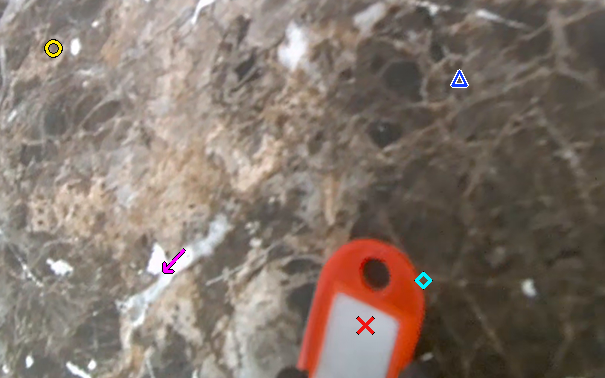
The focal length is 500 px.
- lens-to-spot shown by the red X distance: 3.9 in.
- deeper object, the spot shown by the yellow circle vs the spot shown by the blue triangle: The spot shown by the yellow circle.
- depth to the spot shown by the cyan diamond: 3.9 in.
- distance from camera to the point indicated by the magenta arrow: 5.2 in.
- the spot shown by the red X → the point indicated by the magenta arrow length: 2.2 in.
